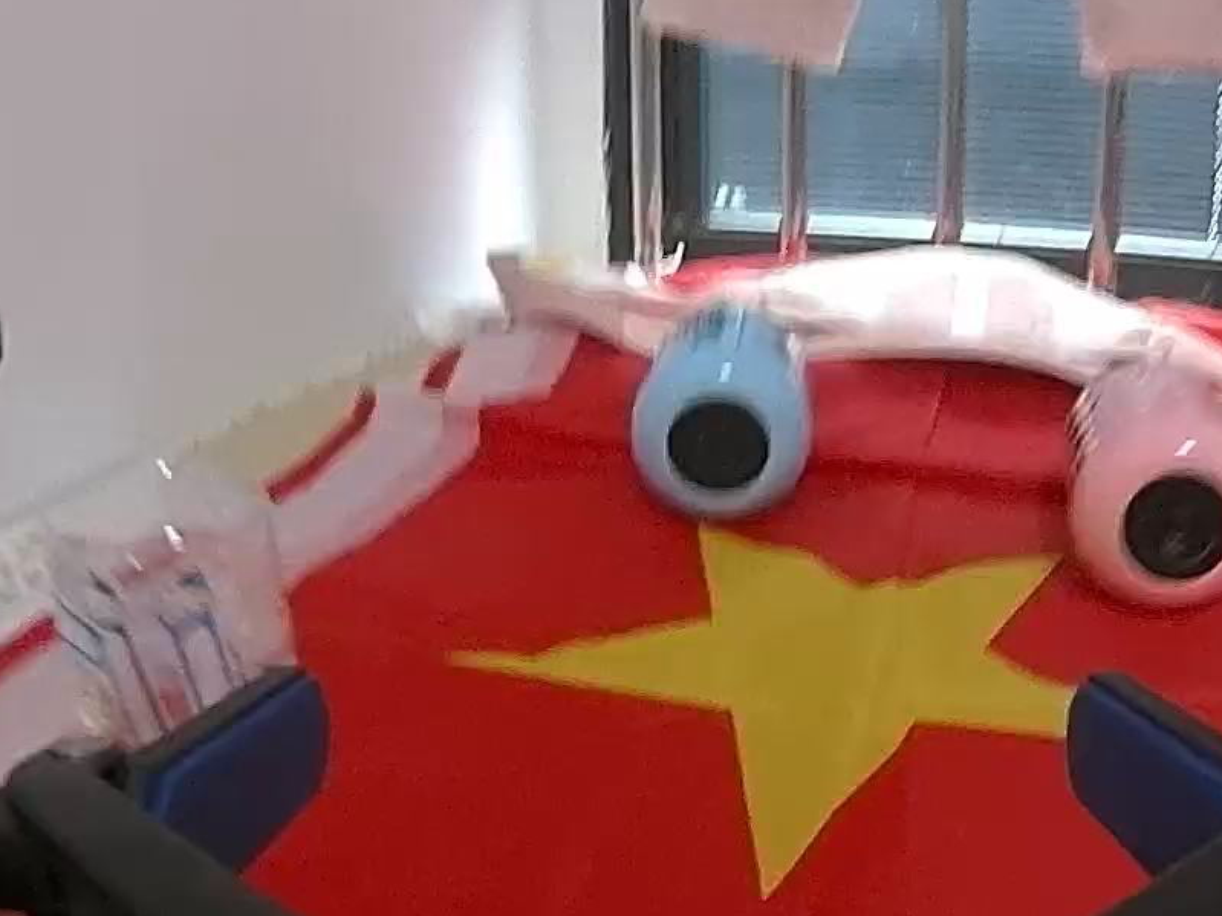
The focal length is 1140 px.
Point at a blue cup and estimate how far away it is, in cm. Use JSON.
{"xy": [718, 419], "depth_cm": 48.9}
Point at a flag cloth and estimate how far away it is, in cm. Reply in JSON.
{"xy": [633, 745], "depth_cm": 33.4}
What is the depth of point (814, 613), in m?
0.42
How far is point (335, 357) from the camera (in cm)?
77.4
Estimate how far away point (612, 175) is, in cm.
106.0
